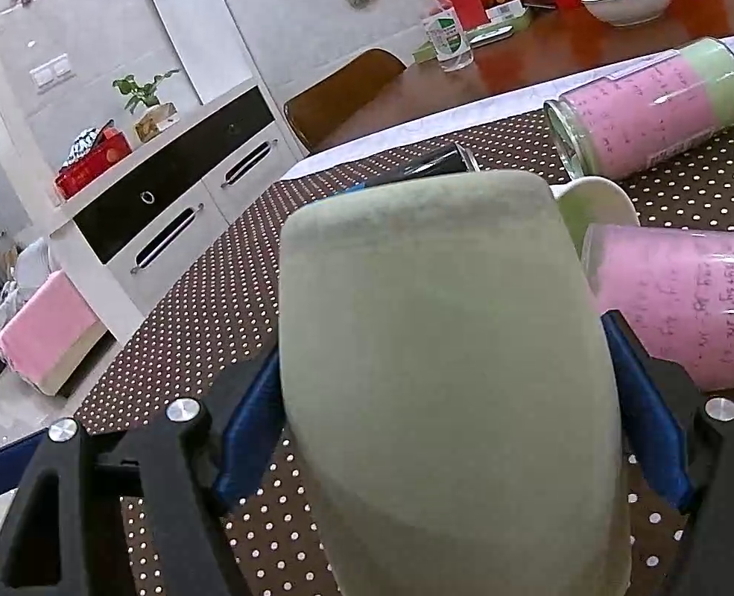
How far is the pale green cup located at [451, 395] located from the spot at pixel [384, 279] in inches? Leave out the unit. Answer: 0.8
What distance separates the pale green cup located at [451, 395] from the camera in inches? Leave out the unit. Answer: 2.8
Please give distance of the pink cup located at [690, 299] from the spot at pixel [328, 270]. (Unit: inches) Leave out the unit. Answer: 4.4
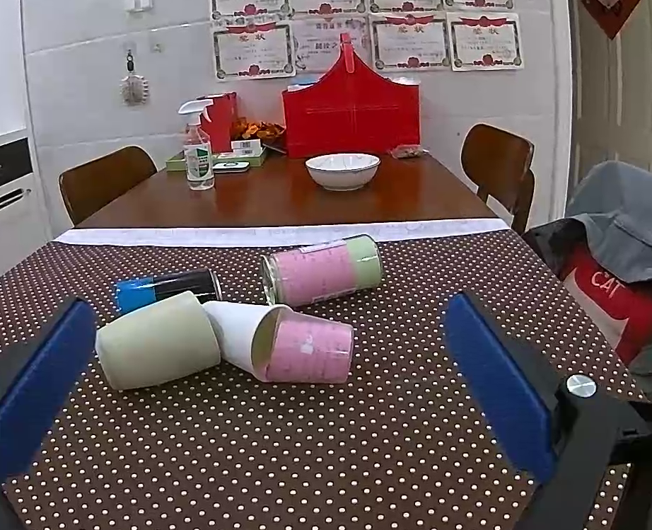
How far is the brown white-dotted tablecloth located at [268, 516] located from the spot at pixel [188, 261] in inches? Leave out the unit. Answer: 17.9
What distance separates the brown white-dotted tablecloth located at [268, 516] from the camera in inches? Leave out the unit. Answer: 10.6
Please give distance of the pale green cup located at [158, 349] from the spot at pixel [144, 405]. (Unit: inches) Leave out the unit. Answer: 2.3
